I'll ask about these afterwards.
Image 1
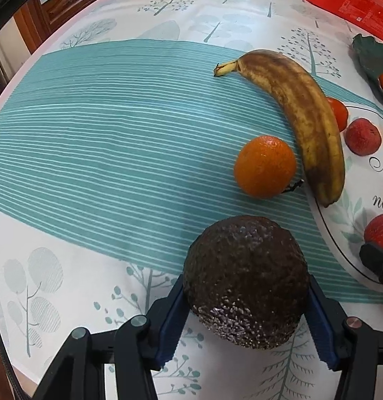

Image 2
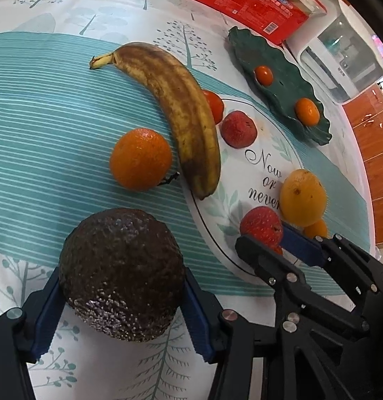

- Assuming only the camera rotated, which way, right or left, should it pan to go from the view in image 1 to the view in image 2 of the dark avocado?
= right
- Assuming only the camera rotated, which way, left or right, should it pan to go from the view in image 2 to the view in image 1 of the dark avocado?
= left
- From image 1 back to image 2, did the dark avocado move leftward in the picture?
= yes
